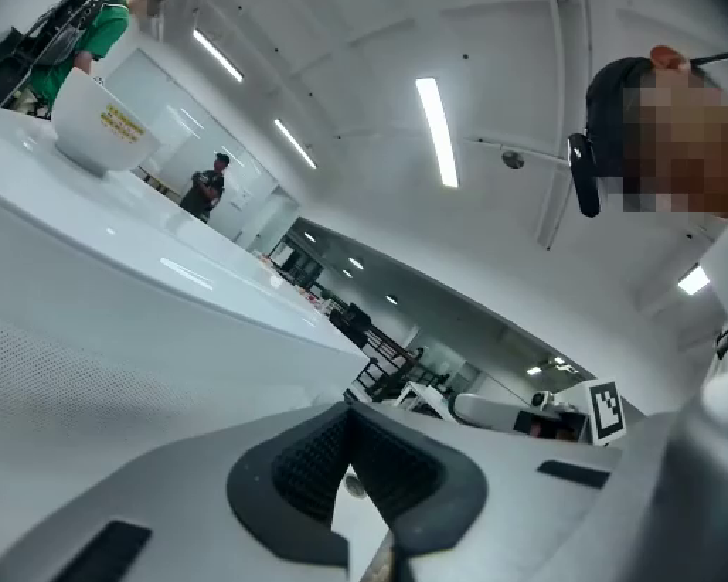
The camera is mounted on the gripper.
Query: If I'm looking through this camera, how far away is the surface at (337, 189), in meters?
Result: 5.045 m.
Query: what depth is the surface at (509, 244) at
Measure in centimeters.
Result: The surface at (509, 244) sits about 286.5 cm away.
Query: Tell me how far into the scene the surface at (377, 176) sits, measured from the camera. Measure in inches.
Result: Roughly 173.5 in from the viewpoint.
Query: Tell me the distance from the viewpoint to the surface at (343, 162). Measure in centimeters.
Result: 466.9 cm from the camera.
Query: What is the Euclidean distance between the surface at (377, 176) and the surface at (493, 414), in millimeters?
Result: That's roughly 4998 mm.
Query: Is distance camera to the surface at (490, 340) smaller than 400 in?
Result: yes
